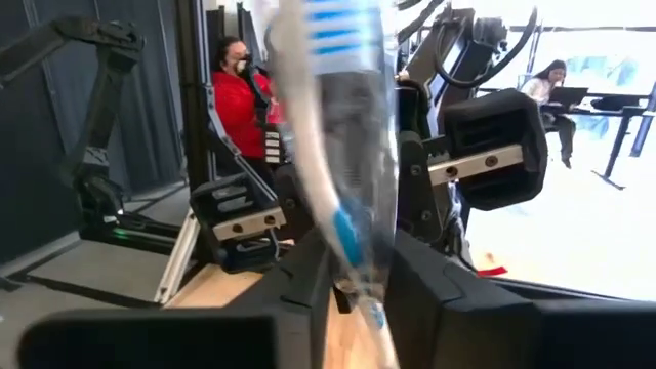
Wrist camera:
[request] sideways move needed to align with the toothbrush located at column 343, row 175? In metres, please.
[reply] left 0.006 meters
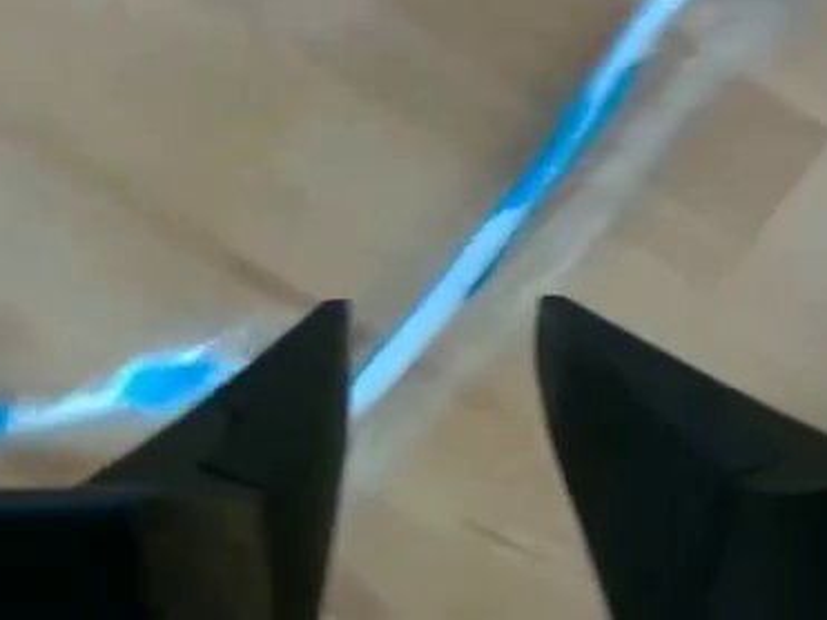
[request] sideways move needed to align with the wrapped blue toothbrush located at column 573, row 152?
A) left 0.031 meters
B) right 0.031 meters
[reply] B) right 0.031 meters
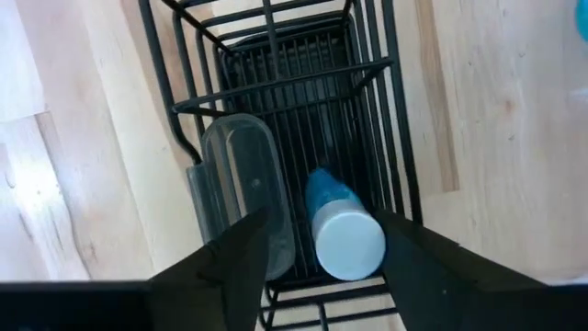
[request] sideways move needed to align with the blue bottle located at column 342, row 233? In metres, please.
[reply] right 0.004 meters
